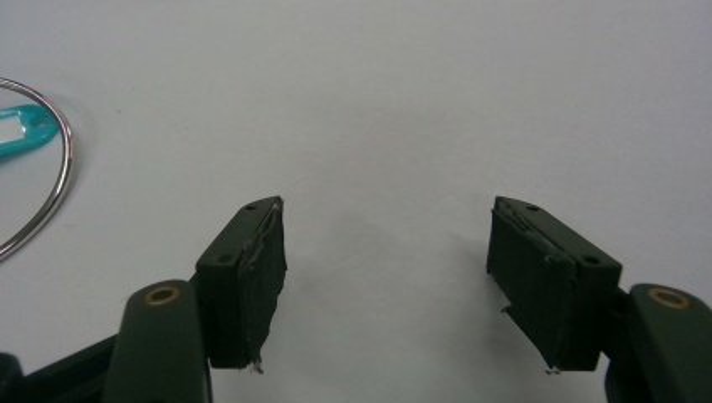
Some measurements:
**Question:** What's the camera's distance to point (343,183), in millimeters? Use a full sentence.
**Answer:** The depth of point (343,183) is 131 millimeters.

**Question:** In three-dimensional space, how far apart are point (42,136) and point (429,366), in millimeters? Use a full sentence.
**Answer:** The straight-line distance between point (42,136) and point (429,366) is 172 millimeters.

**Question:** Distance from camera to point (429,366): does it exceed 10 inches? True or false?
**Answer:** false

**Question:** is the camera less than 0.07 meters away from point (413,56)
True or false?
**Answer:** false

